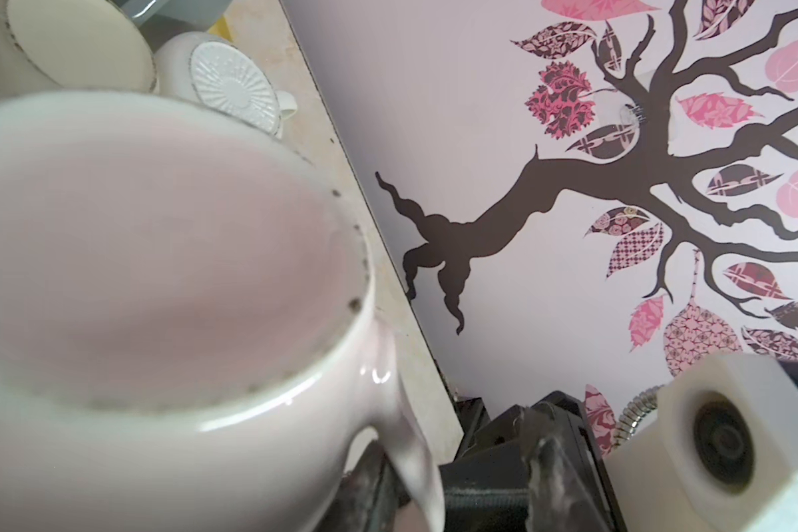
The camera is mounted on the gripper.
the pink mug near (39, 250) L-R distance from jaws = left: 5.3 cm
